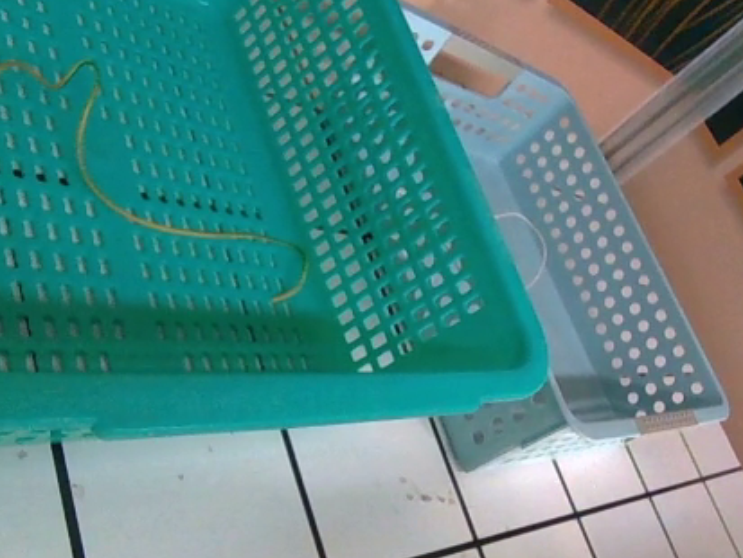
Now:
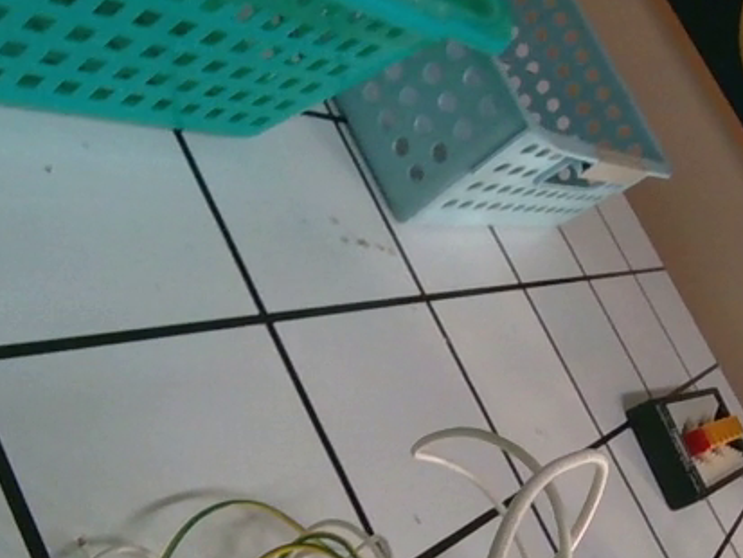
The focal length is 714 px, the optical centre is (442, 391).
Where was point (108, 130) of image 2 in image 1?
[229, 433]
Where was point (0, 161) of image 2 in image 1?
[149, 476]
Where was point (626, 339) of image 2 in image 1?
[684, 555]
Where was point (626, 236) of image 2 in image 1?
[701, 440]
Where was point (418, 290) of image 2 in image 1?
[471, 536]
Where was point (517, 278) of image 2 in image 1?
[572, 507]
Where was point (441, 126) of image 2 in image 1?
[499, 408]
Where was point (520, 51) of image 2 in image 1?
[600, 287]
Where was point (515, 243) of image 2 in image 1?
[577, 471]
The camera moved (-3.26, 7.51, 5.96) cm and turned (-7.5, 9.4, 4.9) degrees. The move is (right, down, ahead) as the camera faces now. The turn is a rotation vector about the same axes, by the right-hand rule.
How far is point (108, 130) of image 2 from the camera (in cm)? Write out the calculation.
Same point in image 1: (229, 433)
Lens distortion: small
Without the rotation = (229, 433) rotated by (7.5, -9.4, -4.9) degrees = (95, 363)
Parallax in y = 363 − 130 = 233 px
Pixels from centre = 363 − 391 = -28 px
Depth = (focal length × move down − pixels from centre × move ahead) / parallax = (714 × 7.51 − (-28) × 5.96) / 233 = (5362.14 − (-166.88)) / 233 = 5529.02 / 233 = 23.7 cm
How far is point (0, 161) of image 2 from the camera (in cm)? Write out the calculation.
Same point in image 1: (149, 476)
Lens distortion: small
Without the rotation = (149, 476) rotated by (7.5, -9.4, -4.9) degrees = (10, 417)
Parallax in y = 417 − 161 = 256 px
Pixels from centre = 417 − 391 = 26 px
Depth = (focal length × move down − pixels from centre × move ahead) / parallax = (714 × 7.51 − 26 × 5.96) / 256 = (5362.14 − 154.96) / 256 = 5207.18 / 256 = 20.3 cm
